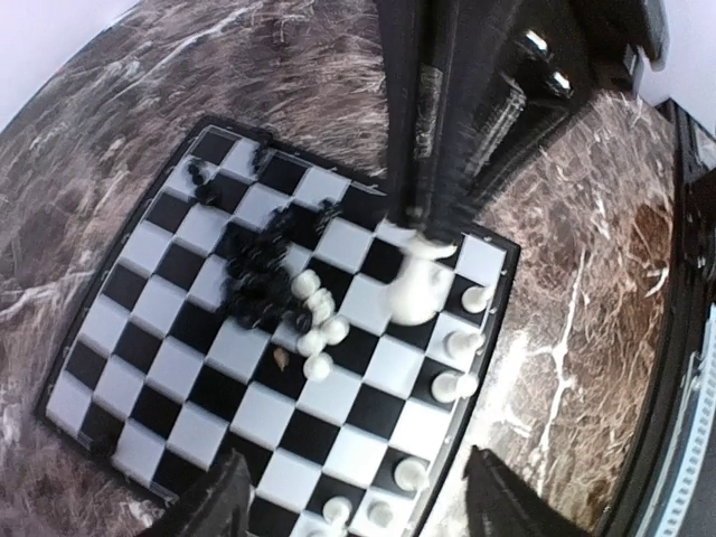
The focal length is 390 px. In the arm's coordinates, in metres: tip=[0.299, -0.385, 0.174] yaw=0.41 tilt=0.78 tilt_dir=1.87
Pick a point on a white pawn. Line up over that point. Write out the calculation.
White pawn: at (451, 386)
Spot straight below the gripper: (332, 435)
Gap right in the picture ≈ 0.077 m
Gap up in the picture ≈ 0.029 m
Picture right, in the arm's axes = (cos(yaw), sin(yaw)) = (cos(0.41), sin(0.41)) = (0.917, 0.399)
Picture up, in the arm's axes = (-sin(yaw), cos(yaw)) = (-0.399, 0.917)
Move = gap right * picture right + gap up * picture up = 0.077 * (0.917, 0.399) + 0.029 * (-0.399, 0.917) = (0.059, 0.057) m
Goal = tip + move = (0.299, -0.385) + (0.059, 0.057) = (0.358, -0.328) m
Length of the move = sqrt(0.059^2 + 0.057^2) = 0.082 m
Lined up before the move (within 0.02 m)? 0.082 >= 0.02, so no
